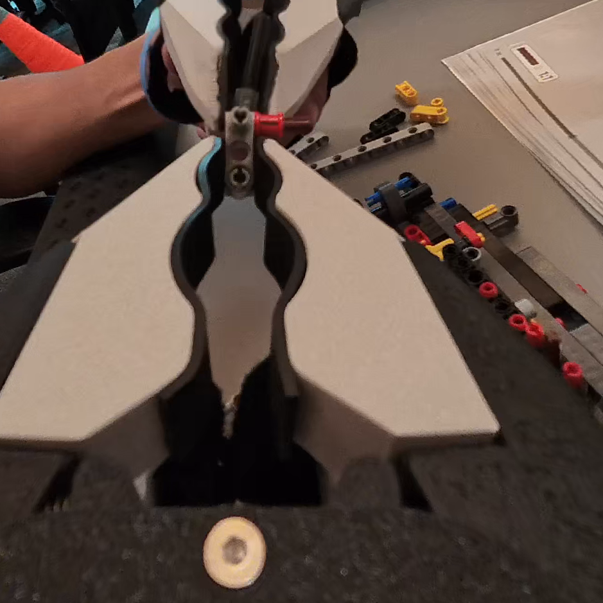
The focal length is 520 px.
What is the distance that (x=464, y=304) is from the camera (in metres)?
0.09

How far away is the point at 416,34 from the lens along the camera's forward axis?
388mm

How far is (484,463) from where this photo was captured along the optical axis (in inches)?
2.71

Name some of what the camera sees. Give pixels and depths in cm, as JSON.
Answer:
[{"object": "short grey beam", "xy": [239, 146], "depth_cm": 12.7}, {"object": "red pin", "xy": [268, 121], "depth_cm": 13.6}]

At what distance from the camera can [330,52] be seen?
16.4 cm

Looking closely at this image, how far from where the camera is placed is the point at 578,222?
248 millimetres

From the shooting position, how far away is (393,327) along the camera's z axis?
8.3 cm

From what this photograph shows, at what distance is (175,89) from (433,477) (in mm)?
195

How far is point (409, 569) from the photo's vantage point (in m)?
0.06

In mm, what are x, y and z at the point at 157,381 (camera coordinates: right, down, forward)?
(-20, 10, 72)

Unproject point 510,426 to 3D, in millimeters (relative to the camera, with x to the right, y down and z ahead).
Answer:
(25, 14, 73)

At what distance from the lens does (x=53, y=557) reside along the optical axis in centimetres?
5.3
